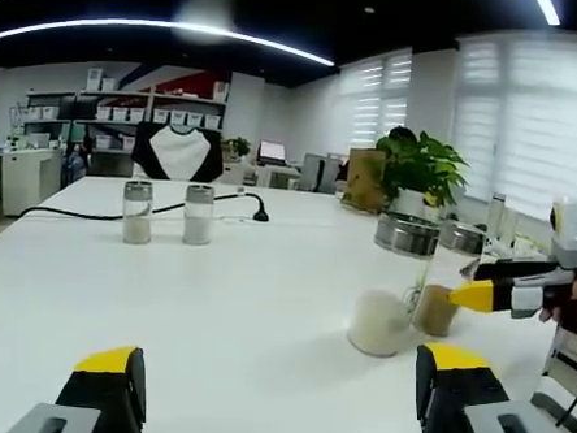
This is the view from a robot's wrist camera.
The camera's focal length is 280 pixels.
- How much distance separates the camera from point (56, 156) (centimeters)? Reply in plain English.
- The depth of point (56, 156) is 263.1 cm.
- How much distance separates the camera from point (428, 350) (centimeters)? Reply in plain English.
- The depth of point (428, 350) is 9.7 cm.
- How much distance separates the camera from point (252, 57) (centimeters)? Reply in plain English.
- The depth of point (252, 57) is 457.0 cm.
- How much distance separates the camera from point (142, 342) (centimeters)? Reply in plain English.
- The depth of point (142, 342) is 17.5 cm.
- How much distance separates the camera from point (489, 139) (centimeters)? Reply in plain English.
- The depth of point (489, 139) is 193.2 cm.
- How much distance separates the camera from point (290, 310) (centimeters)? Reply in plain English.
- The depth of point (290, 310) is 27.1 cm.
